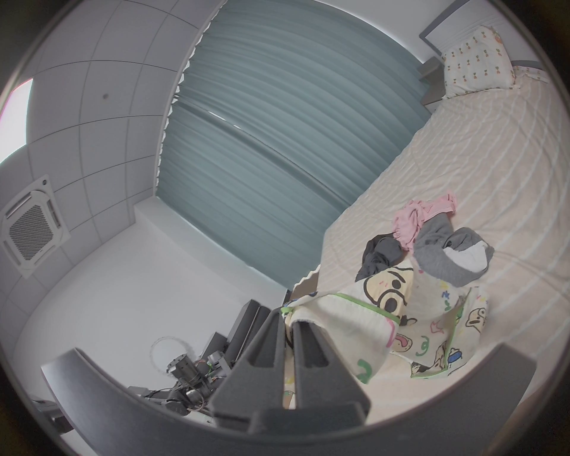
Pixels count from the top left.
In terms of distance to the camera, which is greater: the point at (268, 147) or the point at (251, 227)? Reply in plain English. Checking the point at (268, 147) against the point at (251, 227), the farther from the camera turns out to be the point at (251, 227).
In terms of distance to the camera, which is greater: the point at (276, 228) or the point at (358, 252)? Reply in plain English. Checking the point at (276, 228) against the point at (358, 252), the farther from the camera turns out to be the point at (276, 228).
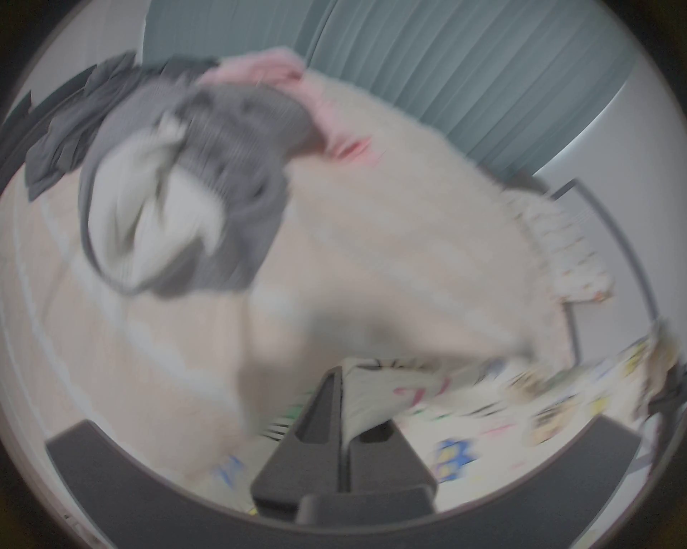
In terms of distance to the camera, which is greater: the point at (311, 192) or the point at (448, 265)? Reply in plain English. Checking the point at (311, 192) against the point at (448, 265), the farther from the camera turns out to be the point at (448, 265).
